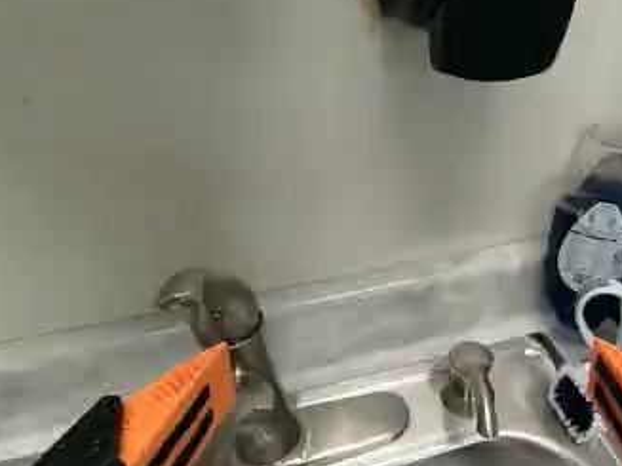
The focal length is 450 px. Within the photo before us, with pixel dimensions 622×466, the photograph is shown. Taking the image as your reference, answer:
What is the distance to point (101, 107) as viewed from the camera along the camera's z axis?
13.99 inches

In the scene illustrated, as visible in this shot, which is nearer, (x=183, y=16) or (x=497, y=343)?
(x=183, y=16)

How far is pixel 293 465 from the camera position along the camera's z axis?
0.40 meters

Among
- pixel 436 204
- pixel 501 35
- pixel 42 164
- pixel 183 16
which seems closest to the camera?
pixel 501 35

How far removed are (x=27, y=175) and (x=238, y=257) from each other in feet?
0.54

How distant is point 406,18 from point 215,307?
0.23m

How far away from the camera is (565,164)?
0.42 m

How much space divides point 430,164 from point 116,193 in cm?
25.9

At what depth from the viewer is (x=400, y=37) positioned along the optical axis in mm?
344

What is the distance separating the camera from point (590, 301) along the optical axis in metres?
0.39

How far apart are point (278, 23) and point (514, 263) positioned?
1.070 feet

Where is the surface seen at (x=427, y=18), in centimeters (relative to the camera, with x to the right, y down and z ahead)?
(7.2, -13.4, 27.8)

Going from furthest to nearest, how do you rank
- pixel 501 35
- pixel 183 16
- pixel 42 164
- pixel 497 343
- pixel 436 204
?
pixel 497 343 > pixel 436 204 > pixel 42 164 > pixel 183 16 > pixel 501 35

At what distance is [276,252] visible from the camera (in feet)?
1.45

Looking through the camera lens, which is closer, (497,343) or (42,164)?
(42,164)

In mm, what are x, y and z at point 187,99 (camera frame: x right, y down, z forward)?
(-86, -96, 357)

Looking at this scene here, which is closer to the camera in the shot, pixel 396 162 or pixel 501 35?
pixel 501 35

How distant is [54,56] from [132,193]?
0.343 ft

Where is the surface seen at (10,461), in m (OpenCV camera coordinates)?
(-0.270, 0.210, 0.469)

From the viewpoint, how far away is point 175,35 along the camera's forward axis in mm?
333

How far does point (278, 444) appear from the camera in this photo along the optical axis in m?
0.39

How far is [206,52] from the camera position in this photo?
341mm

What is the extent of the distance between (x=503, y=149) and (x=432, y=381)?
0.808ft
